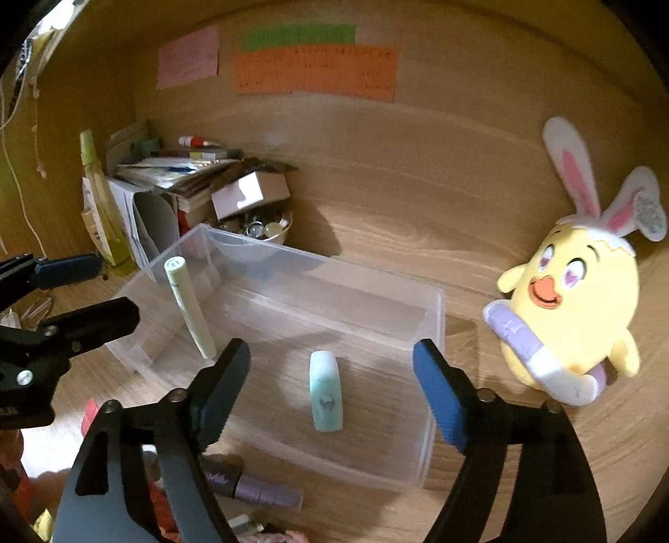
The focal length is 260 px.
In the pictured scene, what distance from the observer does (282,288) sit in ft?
0.888

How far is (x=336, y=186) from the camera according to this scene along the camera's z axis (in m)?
0.306

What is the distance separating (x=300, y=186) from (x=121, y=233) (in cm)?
26.7

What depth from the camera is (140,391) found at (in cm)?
18.0

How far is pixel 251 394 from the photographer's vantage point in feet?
0.653

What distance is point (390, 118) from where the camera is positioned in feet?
0.771

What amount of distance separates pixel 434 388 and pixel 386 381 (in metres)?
0.140

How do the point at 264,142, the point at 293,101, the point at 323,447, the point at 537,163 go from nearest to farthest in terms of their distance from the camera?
the point at 323,447 < the point at 537,163 < the point at 293,101 < the point at 264,142

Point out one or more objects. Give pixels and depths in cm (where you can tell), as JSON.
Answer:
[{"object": "yellow plush chick", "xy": [573, 309]}, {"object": "clear plastic bin", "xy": [399, 411]}, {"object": "pale green tube", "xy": [188, 307], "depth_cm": 17.1}, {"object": "small teal bottle", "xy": [326, 391], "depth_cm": 19.1}, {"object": "purple tube", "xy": [259, 493], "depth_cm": 12.1}]

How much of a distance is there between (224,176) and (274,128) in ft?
0.308

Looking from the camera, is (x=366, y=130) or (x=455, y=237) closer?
(x=366, y=130)

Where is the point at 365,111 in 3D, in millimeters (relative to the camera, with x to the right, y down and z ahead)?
(39, -181, 239)

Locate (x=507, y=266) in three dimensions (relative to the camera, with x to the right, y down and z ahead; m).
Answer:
(0.231, -0.015, 0.278)

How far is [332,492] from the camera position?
0.141m

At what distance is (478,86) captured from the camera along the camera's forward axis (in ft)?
0.574

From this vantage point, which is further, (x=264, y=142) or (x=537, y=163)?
(x=264, y=142)

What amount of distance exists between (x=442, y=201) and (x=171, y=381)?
0.342m

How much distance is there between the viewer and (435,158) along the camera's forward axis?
0.799ft
